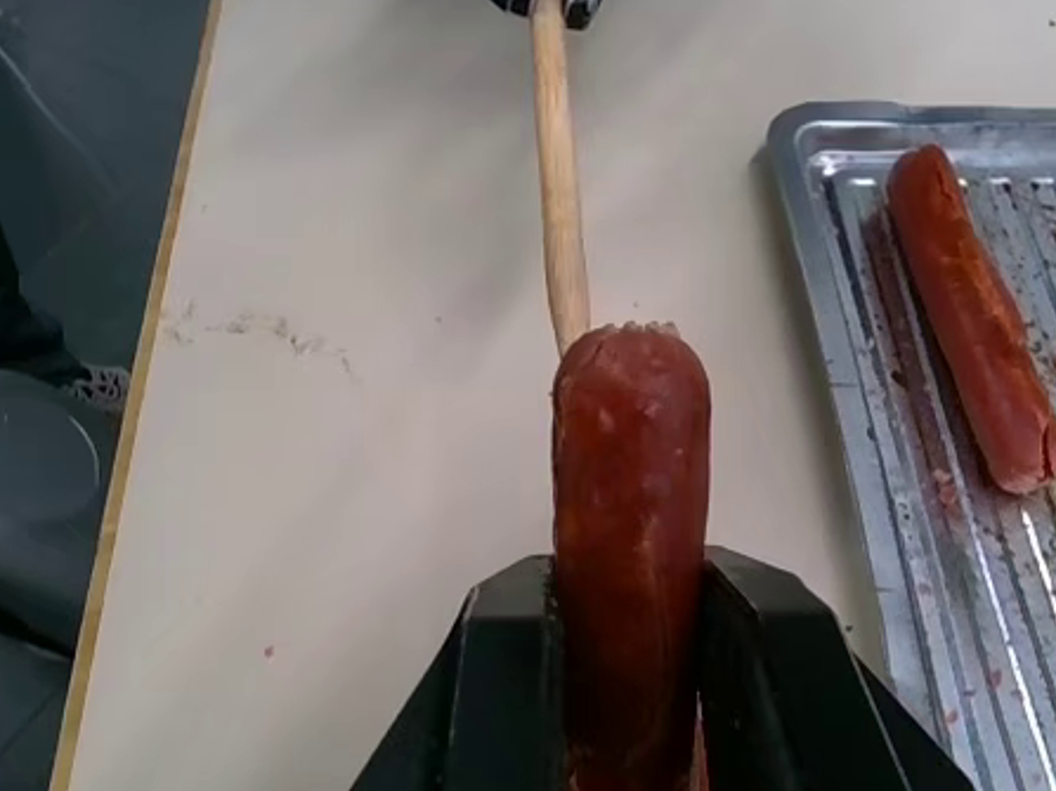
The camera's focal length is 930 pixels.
Query: Determine the distance from the wooden skewer at (551, 64) to the sausage at (969, 308). A rough figure will do.
Result: 0.13 m
Query: Any idea how wide the sausage at (969, 308) is? A rough figure will do.
Result: 0.02 m
Query: In terms of distance to the camera, which is greater: the sausage at (969, 308) or the wooden skewer?
Result: The sausage
